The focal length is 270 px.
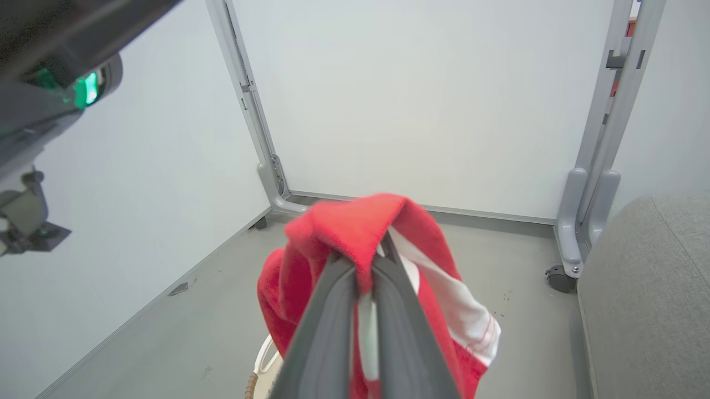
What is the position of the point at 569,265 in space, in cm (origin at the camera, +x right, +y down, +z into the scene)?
(49.8, 15.2, 61.2)

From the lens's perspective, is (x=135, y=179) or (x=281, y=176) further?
(x=281, y=176)

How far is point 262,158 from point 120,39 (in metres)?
0.884

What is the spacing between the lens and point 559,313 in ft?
1.891

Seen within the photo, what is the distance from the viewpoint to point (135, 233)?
24.72 inches

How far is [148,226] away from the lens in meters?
0.651

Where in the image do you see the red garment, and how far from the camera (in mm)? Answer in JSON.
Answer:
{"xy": [343, 227], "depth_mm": 91}

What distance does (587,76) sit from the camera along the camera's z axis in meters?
0.557

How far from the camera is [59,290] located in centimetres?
51.6

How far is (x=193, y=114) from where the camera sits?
715 mm

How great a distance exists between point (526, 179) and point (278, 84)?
31.36 inches

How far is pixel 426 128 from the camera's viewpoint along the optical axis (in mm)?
758

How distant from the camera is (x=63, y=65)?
8.9 centimetres

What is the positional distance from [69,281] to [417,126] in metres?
0.882

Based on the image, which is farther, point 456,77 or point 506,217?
point 506,217

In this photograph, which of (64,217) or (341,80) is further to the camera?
(341,80)

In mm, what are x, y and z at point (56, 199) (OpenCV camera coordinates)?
(-571, -1, 498)

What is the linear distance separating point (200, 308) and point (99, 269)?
268 mm
